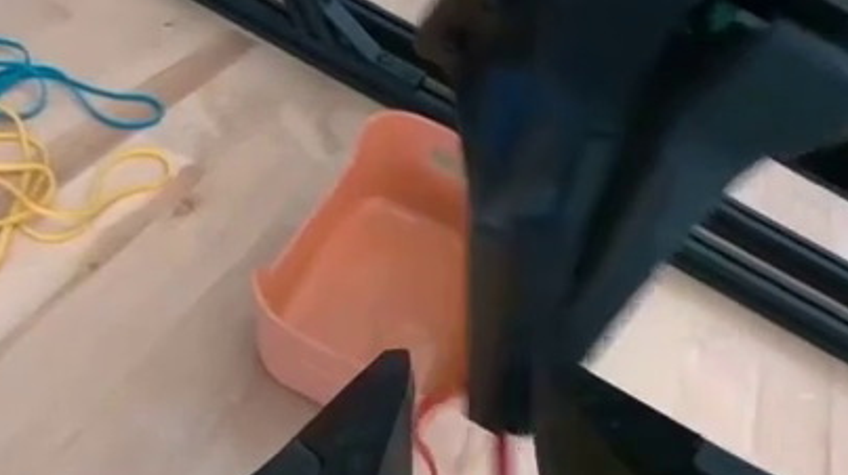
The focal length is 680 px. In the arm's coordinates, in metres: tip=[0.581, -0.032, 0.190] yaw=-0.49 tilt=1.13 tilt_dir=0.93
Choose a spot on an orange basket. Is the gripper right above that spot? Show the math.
Orange basket: at (362, 291)
Going straight down, the gripper lands: below the image
Error right in the image ≈ 0.020 m
Error up in the image ≈ 0.168 m
Image right, in the arm's axes = (cos(yaw), sin(yaw)) = (cos(-0.49), sin(-0.49)) = (0.882, -0.471)
Image up, in the arm's axes = (-sin(yaw), cos(yaw)) = (0.471, 0.882)
Move = error right × image right + error up × image up = 0.020 × (0.882, -0.471) + 0.168 × (0.471, 0.882) = (0.097, 0.139) m
Target = tip + move = (0.581, -0.032) + (0.097, 0.139) = (0.678, 0.107) m
Length of the move = √(0.097² + 0.139²) = 0.169 m
Lined up (within 0.02 m)? 0.169 ≥ 0.02, so no
